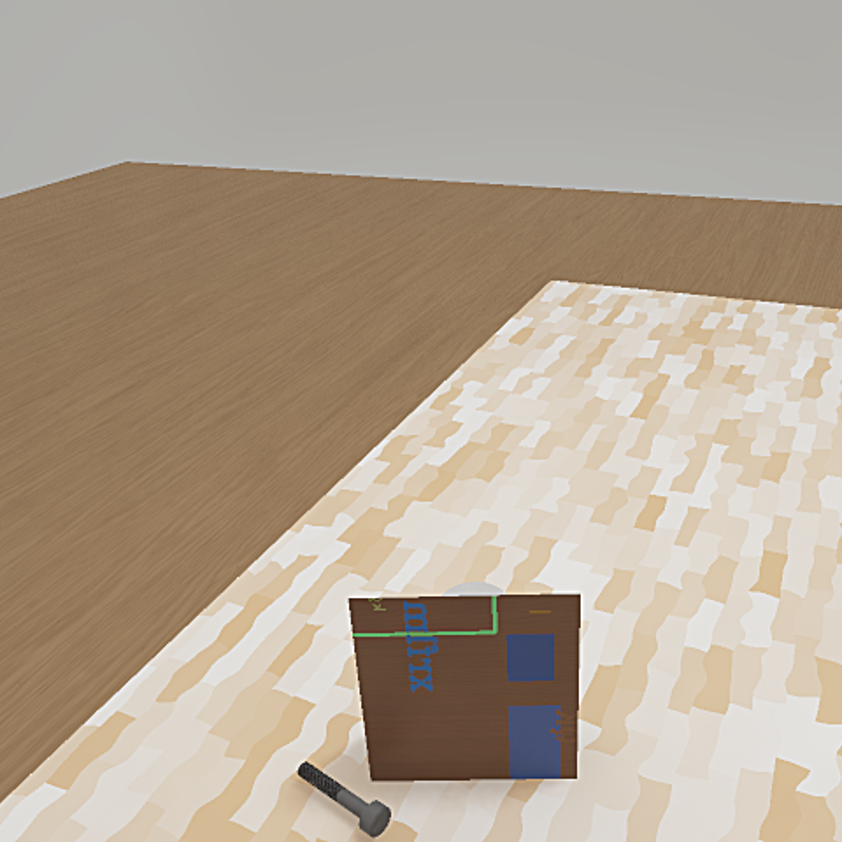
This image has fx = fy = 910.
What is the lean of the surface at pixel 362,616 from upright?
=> 0 degrees
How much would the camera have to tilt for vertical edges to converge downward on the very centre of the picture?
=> 63 degrees
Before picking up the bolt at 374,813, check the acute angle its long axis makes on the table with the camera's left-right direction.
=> 41 degrees
